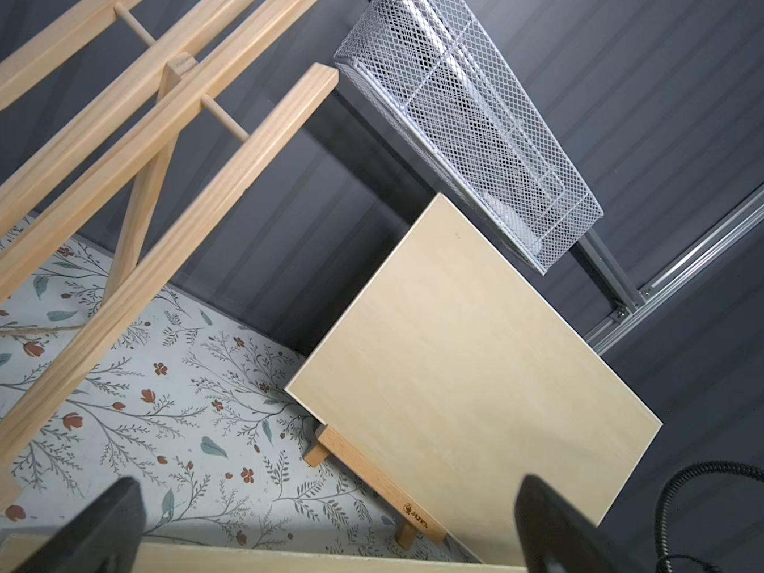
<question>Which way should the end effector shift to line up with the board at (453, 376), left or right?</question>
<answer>Right.</answer>
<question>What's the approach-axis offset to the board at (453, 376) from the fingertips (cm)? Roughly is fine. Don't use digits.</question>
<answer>Thirty-one centimetres.</answer>
